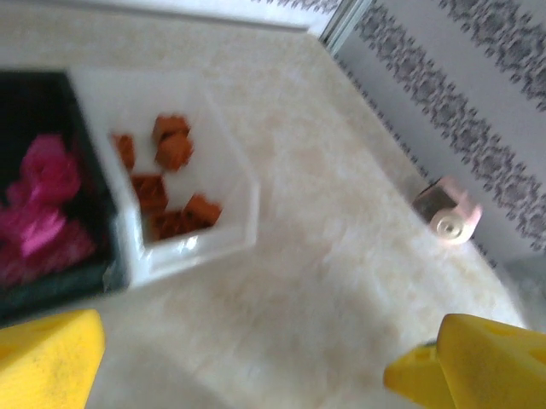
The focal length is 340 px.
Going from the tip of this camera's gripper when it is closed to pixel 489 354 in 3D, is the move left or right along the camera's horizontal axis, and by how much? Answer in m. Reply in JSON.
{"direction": "right", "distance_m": 0.049}

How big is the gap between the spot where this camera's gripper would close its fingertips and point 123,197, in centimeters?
18.1

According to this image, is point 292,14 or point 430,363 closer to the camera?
point 430,363

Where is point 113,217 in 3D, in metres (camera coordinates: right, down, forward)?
(-0.106, 0.007, 0.231)

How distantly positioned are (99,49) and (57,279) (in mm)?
312

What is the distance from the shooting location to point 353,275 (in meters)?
0.399

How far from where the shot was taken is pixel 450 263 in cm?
49.3

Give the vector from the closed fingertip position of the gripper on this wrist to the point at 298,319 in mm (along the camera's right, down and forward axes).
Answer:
(30, 78, 244)

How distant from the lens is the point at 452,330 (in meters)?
0.088

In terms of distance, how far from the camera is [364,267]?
0.413 meters

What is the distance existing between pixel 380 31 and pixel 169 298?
65.3 cm

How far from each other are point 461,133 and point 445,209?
7.43 inches

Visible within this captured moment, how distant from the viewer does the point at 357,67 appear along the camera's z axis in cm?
72.6

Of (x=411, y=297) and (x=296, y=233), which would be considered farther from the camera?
(x=411, y=297)

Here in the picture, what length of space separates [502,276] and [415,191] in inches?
8.02

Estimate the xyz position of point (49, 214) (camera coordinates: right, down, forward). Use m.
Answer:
(-0.160, 0.005, 0.244)

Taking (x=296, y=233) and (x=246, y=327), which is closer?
(x=246, y=327)

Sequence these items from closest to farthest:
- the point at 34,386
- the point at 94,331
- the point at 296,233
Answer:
the point at 34,386 → the point at 94,331 → the point at 296,233

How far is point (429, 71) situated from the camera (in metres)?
0.612

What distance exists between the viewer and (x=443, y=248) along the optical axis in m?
0.504

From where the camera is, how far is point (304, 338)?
0.329 metres

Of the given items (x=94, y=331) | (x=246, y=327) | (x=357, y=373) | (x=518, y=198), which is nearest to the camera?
(x=94, y=331)

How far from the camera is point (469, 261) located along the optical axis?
51.7cm

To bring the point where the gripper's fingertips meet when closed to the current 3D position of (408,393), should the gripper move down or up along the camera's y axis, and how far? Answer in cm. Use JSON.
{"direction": "down", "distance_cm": 9.0}

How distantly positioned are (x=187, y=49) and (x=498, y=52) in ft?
1.586

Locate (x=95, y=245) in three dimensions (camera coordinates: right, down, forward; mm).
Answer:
(-137, 31, 265)

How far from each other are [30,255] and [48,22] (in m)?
0.318
